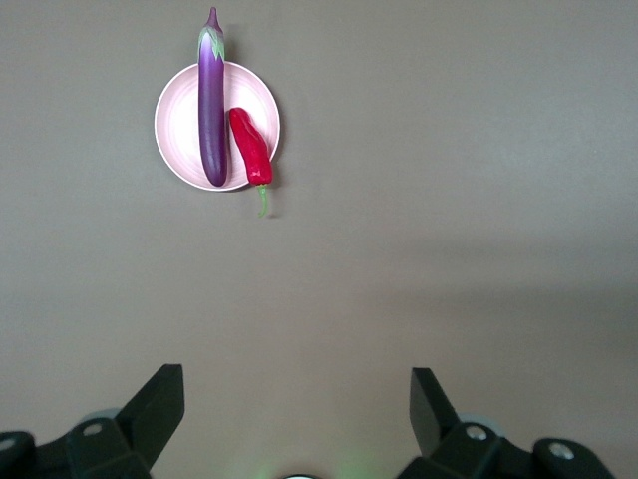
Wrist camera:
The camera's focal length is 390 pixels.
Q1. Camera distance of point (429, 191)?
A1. 62.8 centimeters

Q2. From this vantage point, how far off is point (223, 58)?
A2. 56.9 centimeters

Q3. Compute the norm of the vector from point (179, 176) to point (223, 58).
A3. 19.2 centimeters

